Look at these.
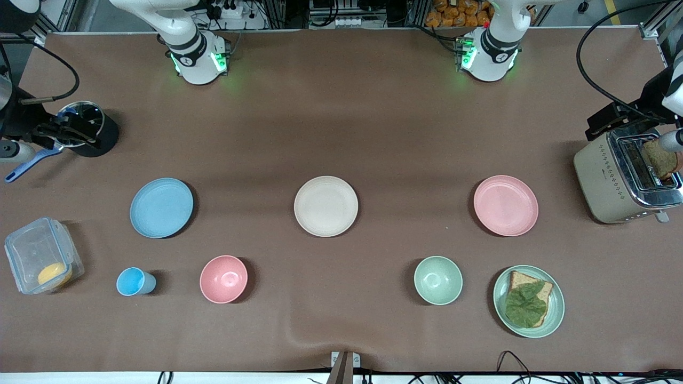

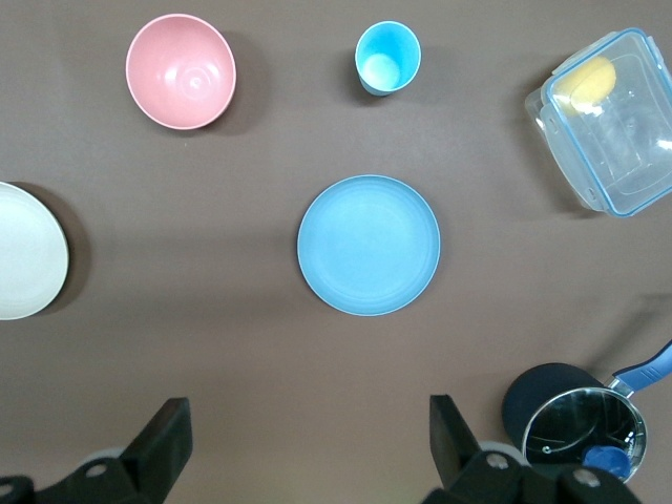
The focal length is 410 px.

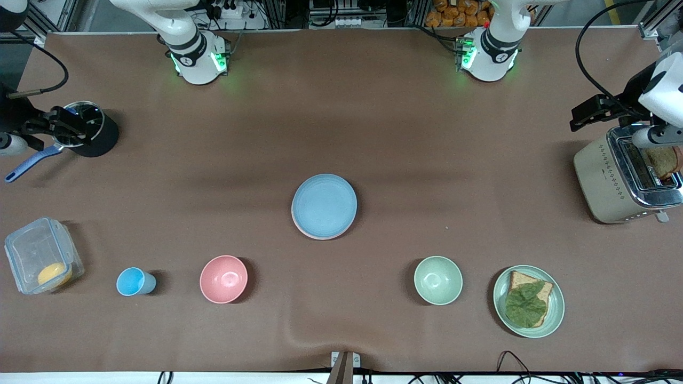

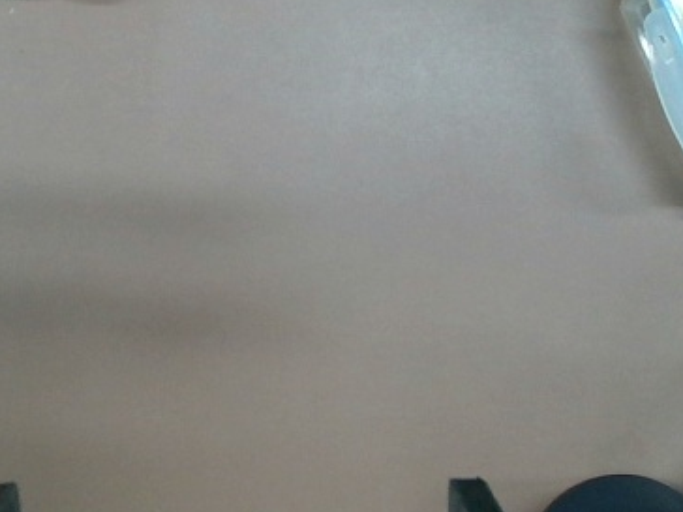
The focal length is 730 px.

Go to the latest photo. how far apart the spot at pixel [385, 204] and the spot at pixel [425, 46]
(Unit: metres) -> 0.129 m.
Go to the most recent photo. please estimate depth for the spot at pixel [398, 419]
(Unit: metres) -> 0.623 m.
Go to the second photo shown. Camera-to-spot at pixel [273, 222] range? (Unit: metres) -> 0.587 m.
